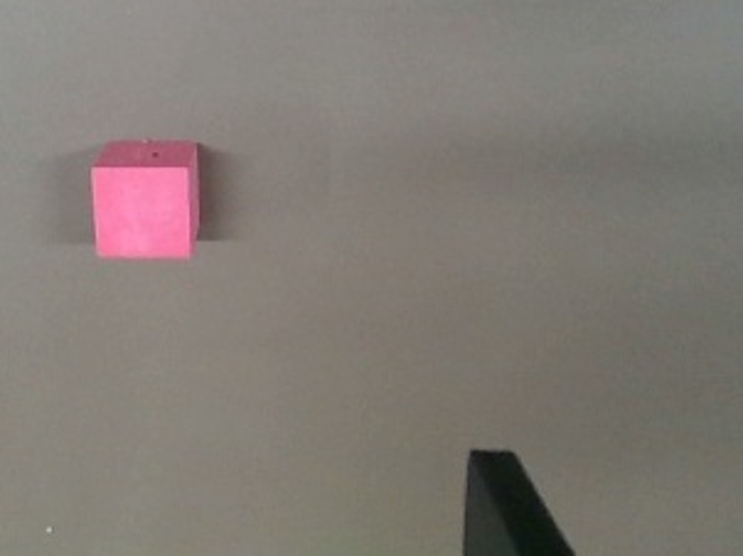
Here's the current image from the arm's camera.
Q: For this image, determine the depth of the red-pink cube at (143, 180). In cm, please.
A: 58.7
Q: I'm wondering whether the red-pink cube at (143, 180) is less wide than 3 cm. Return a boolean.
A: false
